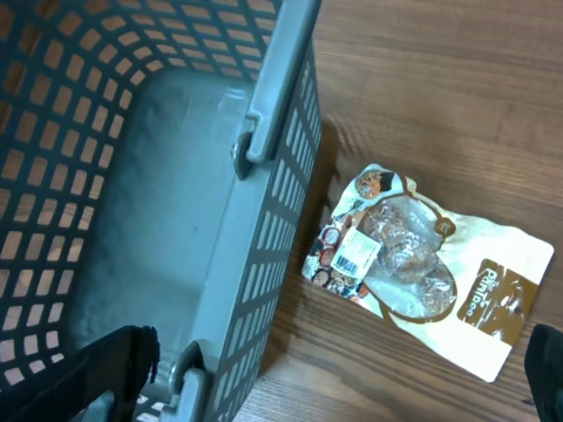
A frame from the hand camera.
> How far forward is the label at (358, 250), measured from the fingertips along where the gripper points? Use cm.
27.7 centimeters.
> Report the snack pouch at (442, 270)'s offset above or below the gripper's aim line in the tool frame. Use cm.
15.6 centimeters down.
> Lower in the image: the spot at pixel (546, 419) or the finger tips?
The spot at pixel (546, 419).
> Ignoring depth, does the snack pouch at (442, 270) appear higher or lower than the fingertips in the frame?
Higher.
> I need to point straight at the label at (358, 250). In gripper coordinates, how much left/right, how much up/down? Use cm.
2.3 centimeters to the right, 14.4 centimeters down.
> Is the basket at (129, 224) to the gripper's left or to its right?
Left.
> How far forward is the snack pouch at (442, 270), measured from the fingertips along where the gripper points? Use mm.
257 millimeters.
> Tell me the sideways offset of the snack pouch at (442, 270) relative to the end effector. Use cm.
11.0 centimeters to the right.
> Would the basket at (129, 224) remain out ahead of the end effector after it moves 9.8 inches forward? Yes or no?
Yes.
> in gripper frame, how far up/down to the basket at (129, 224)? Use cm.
13.7 centimeters down.
